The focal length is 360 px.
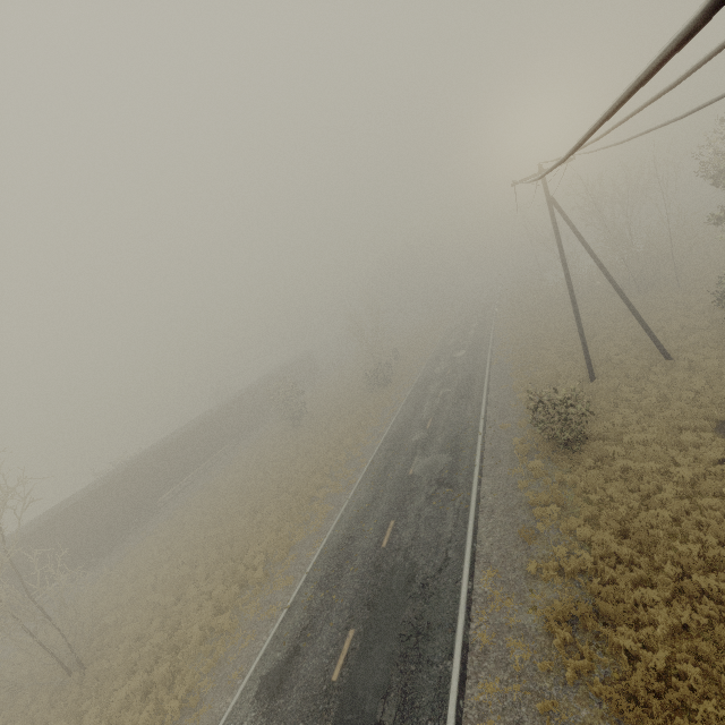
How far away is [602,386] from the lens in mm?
20125

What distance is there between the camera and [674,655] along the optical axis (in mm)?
8289

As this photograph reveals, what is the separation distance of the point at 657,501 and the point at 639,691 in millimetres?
5997

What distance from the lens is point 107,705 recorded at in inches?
555

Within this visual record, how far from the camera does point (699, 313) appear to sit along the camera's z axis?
76.7 ft

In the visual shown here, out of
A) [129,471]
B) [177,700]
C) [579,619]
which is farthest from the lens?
[129,471]

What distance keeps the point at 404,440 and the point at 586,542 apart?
13.1 metres

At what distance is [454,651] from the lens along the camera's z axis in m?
10.1

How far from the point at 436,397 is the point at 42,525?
28.5 metres

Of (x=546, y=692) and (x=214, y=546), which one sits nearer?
(x=546, y=692)

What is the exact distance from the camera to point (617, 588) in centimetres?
991

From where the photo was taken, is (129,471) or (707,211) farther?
(707,211)

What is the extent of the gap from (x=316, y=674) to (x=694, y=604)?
1041 cm

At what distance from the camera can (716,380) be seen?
15.9 m

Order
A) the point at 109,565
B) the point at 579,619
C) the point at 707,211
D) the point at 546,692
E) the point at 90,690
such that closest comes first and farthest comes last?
the point at 546,692
the point at 579,619
the point at 90,690
the point at 109,565
the point at 707,211

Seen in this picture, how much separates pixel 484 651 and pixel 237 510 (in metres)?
20.1

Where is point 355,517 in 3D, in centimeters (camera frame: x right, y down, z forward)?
(-37, 776, 1820)

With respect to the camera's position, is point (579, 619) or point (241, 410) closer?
point (579, 619)

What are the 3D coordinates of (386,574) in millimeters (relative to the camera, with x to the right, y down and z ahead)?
(916, 7993, 13641)
